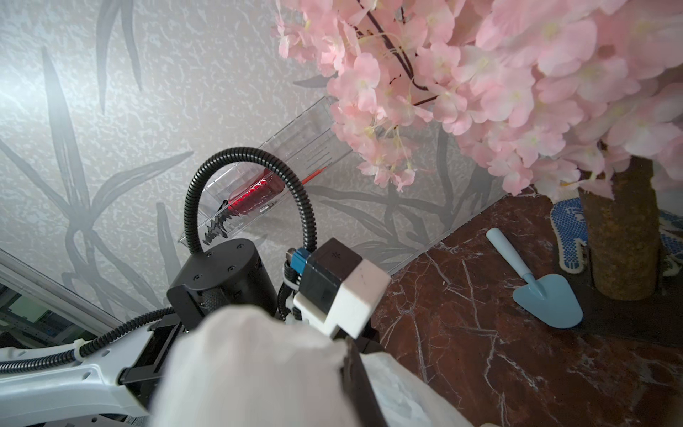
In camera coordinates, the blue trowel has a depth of 366 mm.
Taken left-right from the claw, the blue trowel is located 323 mm to the right.
